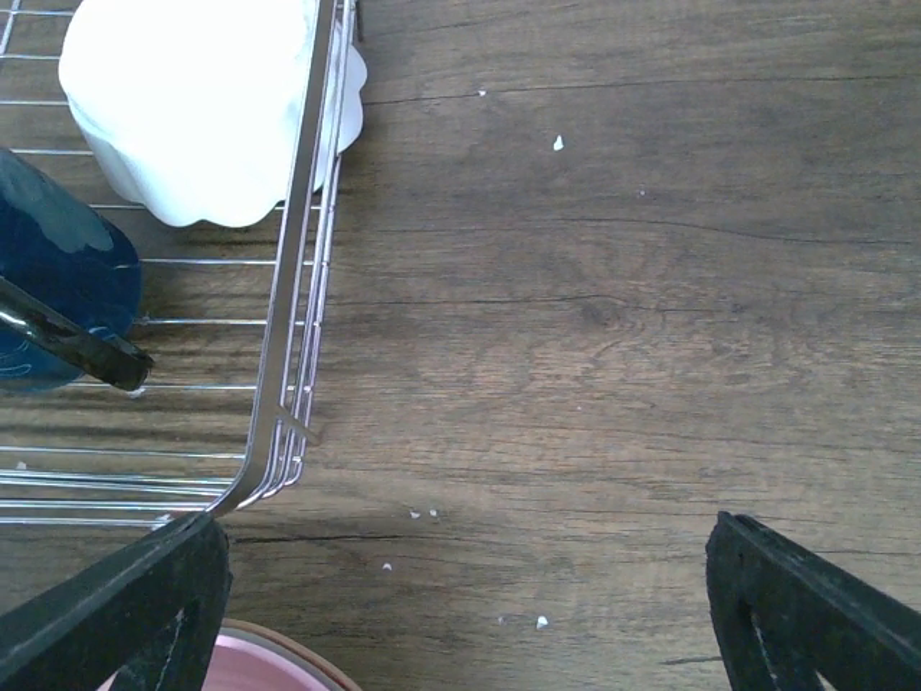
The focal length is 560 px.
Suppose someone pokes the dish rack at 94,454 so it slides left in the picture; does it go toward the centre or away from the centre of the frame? away from the centre
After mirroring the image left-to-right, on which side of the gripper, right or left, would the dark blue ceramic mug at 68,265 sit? right
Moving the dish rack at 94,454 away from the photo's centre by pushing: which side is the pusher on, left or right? right
